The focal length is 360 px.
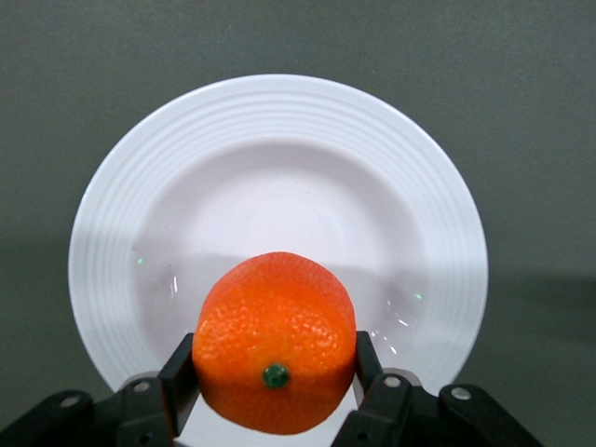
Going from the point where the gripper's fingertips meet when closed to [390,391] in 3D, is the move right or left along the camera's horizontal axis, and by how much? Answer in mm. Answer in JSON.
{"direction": "right", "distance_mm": 37}

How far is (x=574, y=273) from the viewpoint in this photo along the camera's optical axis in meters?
0.229

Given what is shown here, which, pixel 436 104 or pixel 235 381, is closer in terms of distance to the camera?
pixel 235 381

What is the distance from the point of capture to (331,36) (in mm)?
196

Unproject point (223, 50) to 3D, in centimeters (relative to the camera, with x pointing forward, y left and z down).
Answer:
(19.7, 4.2, -9.7)

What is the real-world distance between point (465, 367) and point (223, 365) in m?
0.189

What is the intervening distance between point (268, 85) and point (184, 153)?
0.176 feet

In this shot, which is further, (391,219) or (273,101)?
(391,219)

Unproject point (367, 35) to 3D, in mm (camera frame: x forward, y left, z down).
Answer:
(196, -36, -105)

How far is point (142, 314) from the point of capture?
0.205 m

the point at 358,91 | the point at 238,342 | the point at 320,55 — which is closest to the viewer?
the point at 238,342

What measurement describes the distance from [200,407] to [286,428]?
4.58 inches

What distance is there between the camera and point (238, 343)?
121 mm

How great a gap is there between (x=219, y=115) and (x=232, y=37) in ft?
0.173

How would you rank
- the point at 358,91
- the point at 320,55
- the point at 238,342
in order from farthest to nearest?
the point at 320,55 > the point at 358,91 > the point at 238,342

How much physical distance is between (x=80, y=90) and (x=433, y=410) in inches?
9.00

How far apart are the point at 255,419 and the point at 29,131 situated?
202 mm

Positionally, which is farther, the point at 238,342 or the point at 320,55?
the point at 320,55

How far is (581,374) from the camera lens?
0.246 metres

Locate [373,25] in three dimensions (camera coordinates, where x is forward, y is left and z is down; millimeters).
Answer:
(195, -40, -110)

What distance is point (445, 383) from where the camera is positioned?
0.687ft

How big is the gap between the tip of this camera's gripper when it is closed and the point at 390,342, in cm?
8.3

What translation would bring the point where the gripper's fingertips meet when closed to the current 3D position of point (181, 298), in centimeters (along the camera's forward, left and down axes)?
(4.8, 6.0, -2.0)

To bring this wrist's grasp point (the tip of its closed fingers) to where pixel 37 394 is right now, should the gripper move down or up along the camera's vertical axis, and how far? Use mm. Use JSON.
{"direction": "down", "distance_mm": 51}

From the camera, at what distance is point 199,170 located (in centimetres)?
18.8

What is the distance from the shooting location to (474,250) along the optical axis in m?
0.192

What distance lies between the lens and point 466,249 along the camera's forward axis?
0.192 metres
